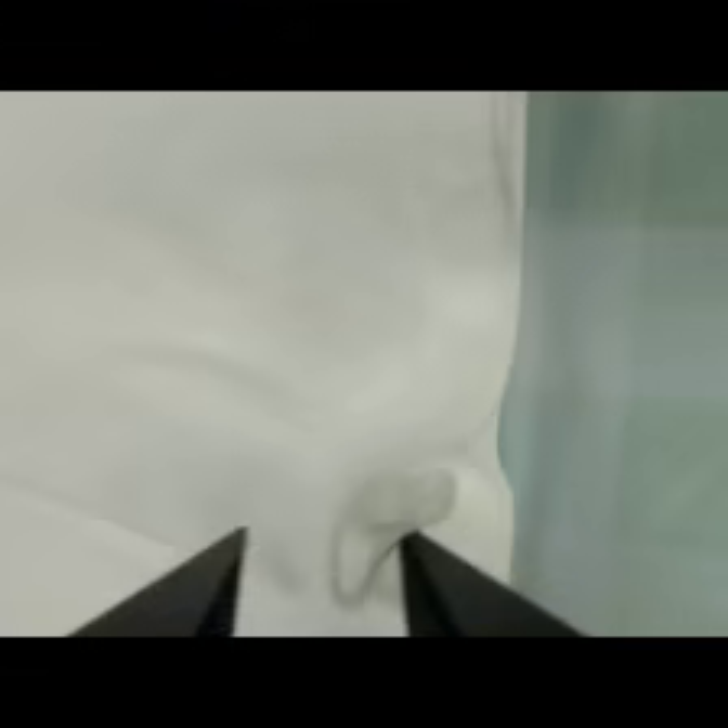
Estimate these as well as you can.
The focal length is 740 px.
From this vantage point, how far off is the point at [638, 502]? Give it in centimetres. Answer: 20.2 centimetres.
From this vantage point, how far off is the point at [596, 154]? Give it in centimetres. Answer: 16.8 centimetres.
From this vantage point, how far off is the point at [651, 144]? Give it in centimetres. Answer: 16.3 centimetres.
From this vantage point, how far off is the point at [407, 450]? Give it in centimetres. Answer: 23.0 centimetres.
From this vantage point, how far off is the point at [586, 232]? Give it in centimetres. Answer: 17.7 centimetres.
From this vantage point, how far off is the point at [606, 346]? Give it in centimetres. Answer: 18.7 centimetres.
